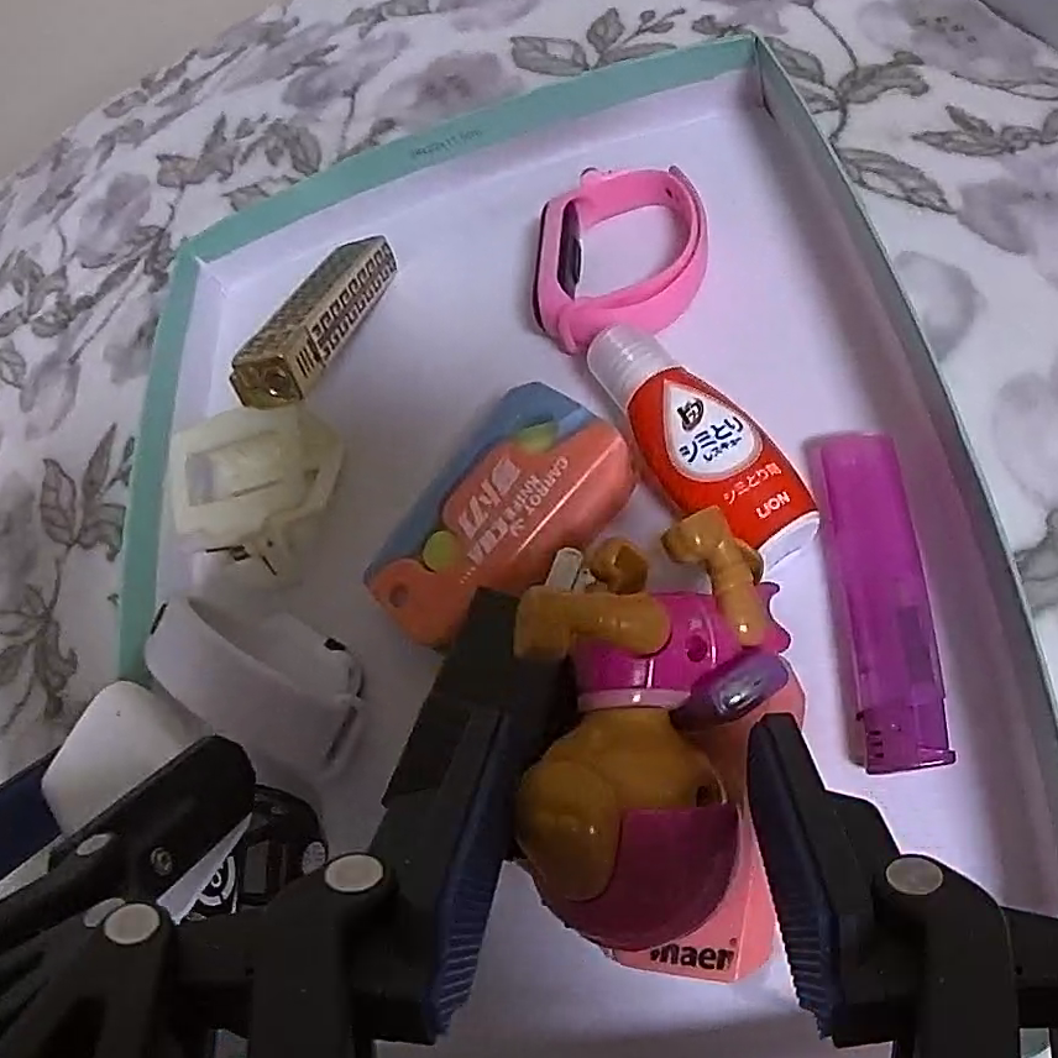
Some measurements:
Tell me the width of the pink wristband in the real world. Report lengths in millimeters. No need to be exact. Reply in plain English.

Around 47 millimetres, I'd say.

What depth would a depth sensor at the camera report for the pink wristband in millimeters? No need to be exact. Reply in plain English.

The camera is 200 millimetres from the pink wristband.

